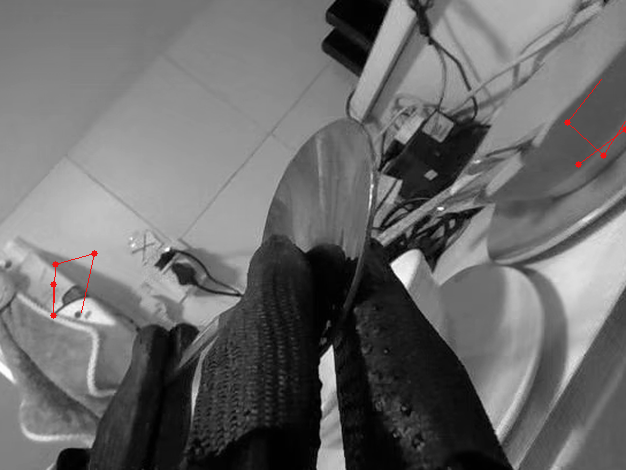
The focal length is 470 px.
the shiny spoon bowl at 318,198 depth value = 4.9 in
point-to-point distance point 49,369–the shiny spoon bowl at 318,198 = 32.6 in
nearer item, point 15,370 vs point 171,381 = Point 171,381
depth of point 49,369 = 30.4 in
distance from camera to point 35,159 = 33.6 in
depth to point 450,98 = 28.4 in
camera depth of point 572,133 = 10.7 in
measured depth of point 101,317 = 30.9 in
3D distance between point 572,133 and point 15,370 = 35.0 in
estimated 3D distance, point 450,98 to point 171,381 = 26.1 in
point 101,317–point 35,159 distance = 13.5 in
